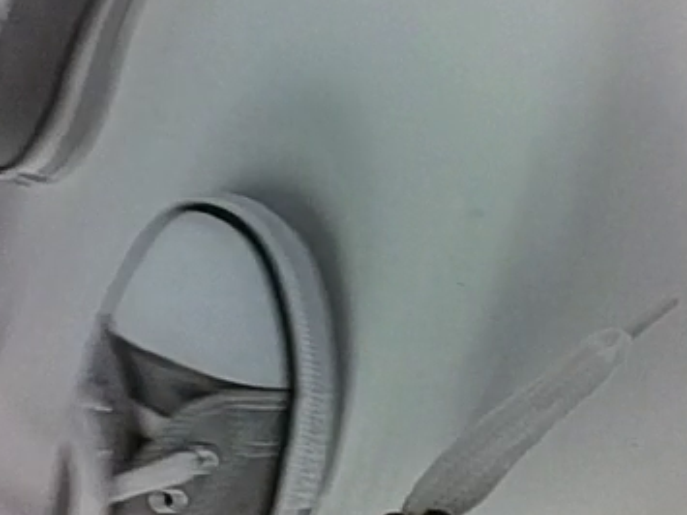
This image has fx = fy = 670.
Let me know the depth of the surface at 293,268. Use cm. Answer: around 20.6 cm
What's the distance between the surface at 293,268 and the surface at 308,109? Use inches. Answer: around 3.0 in
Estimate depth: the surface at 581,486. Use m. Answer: around 0.193 m
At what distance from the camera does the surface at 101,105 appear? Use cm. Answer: around 28.8 cm
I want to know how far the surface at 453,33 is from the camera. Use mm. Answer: around 238 mm
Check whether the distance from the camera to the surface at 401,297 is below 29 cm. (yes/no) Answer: yes
